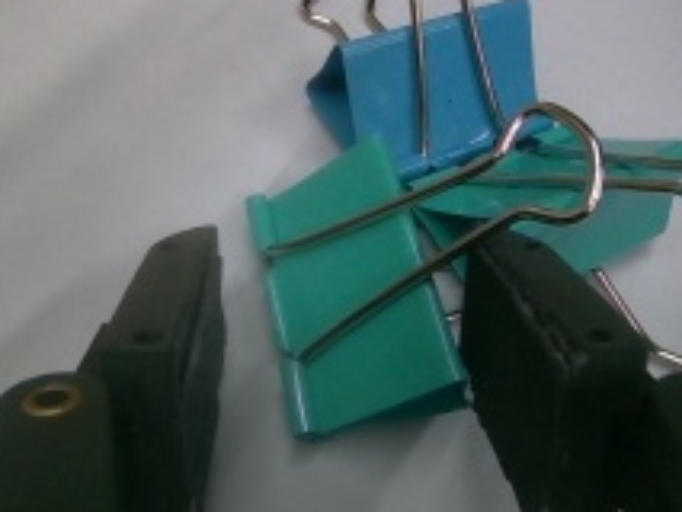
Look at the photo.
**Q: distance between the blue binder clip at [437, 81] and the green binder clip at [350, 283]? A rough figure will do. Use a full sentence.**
The blue binder clip at [437, 81] and the green binder clip at [350, 283] are 5cm apart.

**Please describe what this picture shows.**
The dark jaws of a gripper are positioned around a small group of green and blue binder clips on a plain, pale surface.

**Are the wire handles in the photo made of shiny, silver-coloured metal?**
Yes, they are.

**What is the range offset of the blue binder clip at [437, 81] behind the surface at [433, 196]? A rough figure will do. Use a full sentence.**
Along the optical axis, the blue binder clip at [437, 81] is offset behind the surface at [433, 196] by 3cm.

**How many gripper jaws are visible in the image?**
Two gripper jaws are visible.

